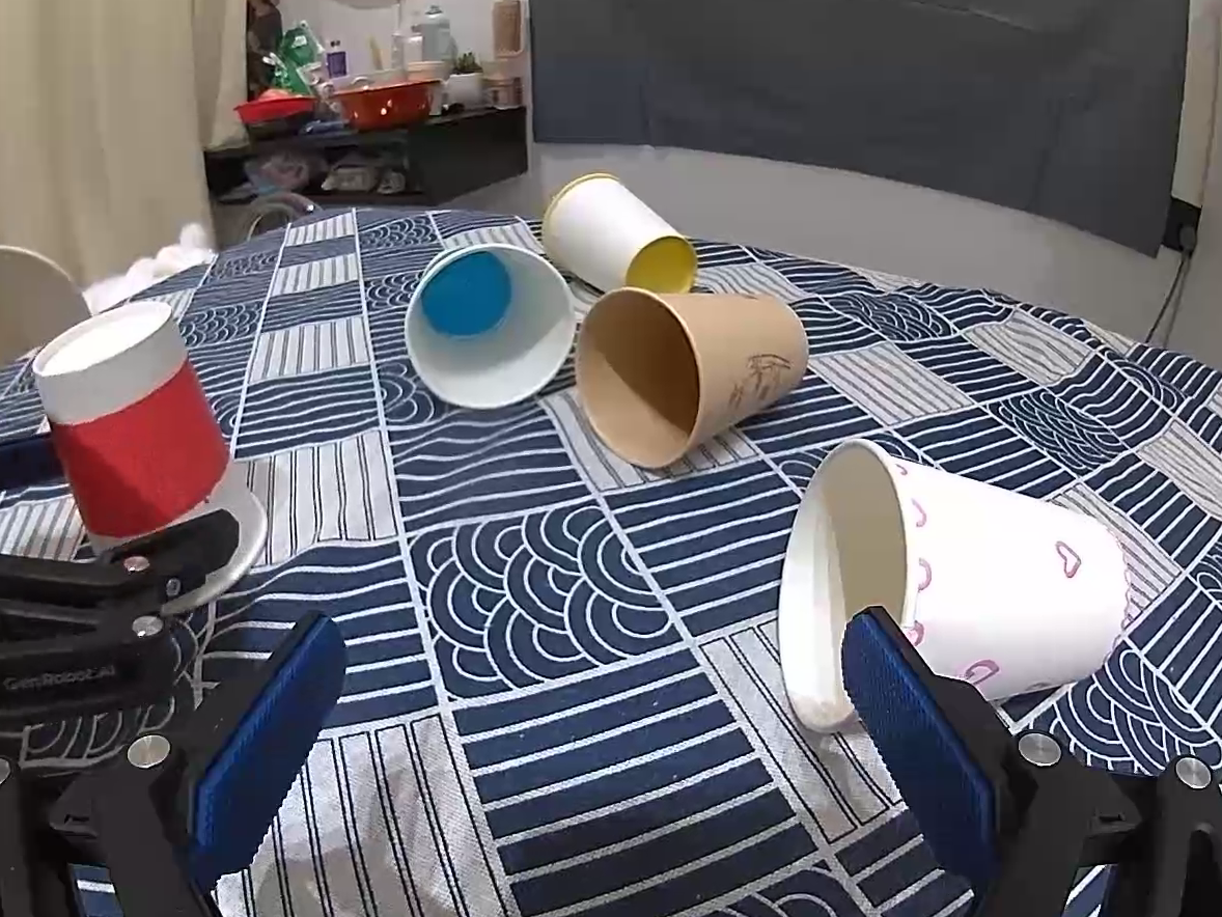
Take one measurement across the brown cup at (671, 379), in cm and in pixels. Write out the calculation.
Real span ≈ 9.3 cm
Edges: (576, 373), (792, 387)
Apparent span = √((792 - 576)² + (387 - 373)²) = 216 px
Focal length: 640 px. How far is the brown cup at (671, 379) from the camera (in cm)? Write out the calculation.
Distance from the camera = focal length × real span / apparent span = 640 × 9.3 / 216 = 27.6 cm
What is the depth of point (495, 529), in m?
0.22
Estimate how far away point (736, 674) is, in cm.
17.1
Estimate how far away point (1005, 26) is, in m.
0.66
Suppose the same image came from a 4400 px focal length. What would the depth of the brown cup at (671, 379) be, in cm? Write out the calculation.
Distance from the camera = focal length × real span / apparent span = 4400 × 9.3 / 216 = 189.4 cm
